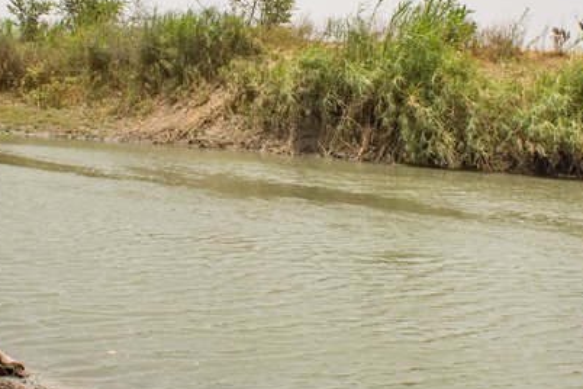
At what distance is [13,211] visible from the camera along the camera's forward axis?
39.2 ft

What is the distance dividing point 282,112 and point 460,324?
19475 mm

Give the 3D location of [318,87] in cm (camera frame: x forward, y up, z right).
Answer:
(2632, 295, 74)

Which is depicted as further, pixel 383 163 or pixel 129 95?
pixel 129 95

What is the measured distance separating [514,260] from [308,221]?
3.14 meters

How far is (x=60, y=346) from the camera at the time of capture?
6.28 meters

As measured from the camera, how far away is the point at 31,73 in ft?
109

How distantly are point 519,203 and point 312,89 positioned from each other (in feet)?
35.2

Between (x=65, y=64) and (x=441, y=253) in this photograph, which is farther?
(x=65, y=64)

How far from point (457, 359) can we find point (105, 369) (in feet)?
7.74

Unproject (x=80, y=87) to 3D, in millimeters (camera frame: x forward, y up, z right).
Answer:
(32327, 3639, -7210)

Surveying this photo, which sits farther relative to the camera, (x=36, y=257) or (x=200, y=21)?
(x=200, y=21)

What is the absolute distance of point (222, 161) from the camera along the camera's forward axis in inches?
885

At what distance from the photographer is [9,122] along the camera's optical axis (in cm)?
2937

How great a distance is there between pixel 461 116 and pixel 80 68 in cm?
1482

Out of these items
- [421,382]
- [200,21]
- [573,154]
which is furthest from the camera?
[200,21]

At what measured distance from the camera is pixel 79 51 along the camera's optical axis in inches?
1295

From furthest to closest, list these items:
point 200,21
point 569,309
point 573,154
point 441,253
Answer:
1. point 200,21
2. point 573,154
3. point 441,253
4. point 569,309

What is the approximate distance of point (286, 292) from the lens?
27.3 ft

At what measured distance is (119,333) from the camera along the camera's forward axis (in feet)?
21.8

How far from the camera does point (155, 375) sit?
5.79 m

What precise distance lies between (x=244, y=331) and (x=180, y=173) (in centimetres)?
1202

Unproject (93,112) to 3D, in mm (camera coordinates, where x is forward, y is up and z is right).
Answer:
(30830, 2663, -6435)
